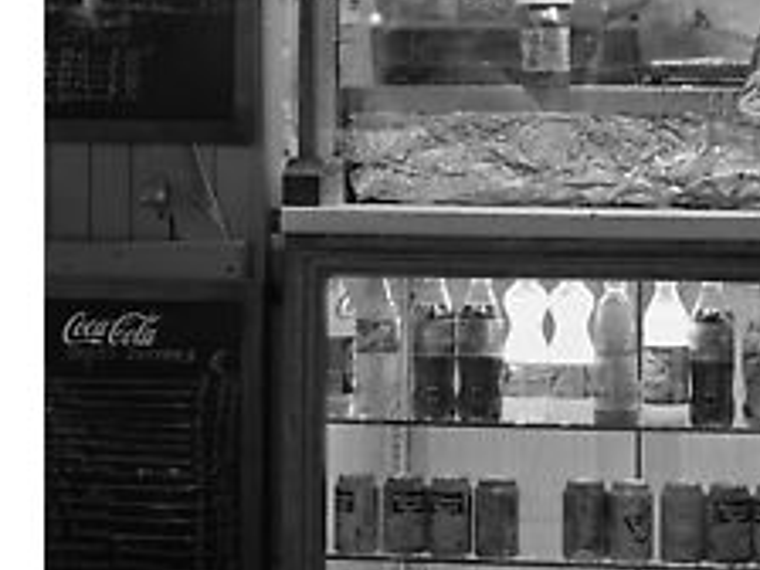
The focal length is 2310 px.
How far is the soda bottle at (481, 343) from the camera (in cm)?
466.8
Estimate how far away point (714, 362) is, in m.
4.61
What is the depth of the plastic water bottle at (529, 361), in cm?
471.5
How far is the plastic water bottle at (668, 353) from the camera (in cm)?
461.3
